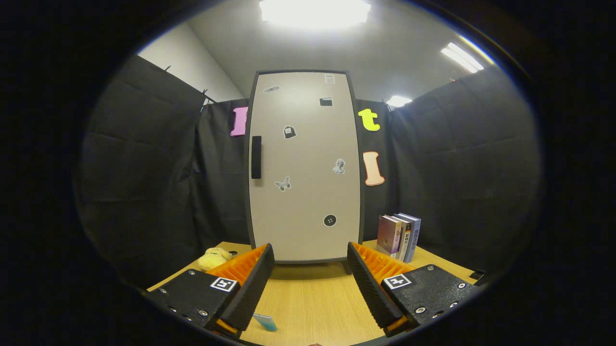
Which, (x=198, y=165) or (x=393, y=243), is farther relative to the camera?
(x=198, y=165)

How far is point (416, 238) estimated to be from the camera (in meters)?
0.52

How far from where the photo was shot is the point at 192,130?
1.03 metres

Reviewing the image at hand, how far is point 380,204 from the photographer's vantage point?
1178 mm

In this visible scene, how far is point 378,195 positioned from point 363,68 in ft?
7.38

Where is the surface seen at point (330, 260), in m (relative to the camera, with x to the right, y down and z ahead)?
(0.062, 0.316, 0.465)

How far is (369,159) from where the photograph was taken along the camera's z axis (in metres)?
1.22

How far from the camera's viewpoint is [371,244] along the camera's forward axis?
0.76m

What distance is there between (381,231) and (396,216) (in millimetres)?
108

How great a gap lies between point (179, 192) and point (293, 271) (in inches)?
38.31

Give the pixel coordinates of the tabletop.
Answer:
[308,298]

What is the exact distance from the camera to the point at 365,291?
0.08 m

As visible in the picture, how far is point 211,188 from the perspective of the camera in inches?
40.01

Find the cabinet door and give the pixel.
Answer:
(304,166)

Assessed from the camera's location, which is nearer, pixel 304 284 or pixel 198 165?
pixel 304 284

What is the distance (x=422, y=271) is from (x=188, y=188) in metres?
1.32

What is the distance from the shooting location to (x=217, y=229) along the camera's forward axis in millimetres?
996

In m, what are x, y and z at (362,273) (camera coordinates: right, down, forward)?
(0.038, 0.083, 0.096)

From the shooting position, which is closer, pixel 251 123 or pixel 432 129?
pixel 251 123
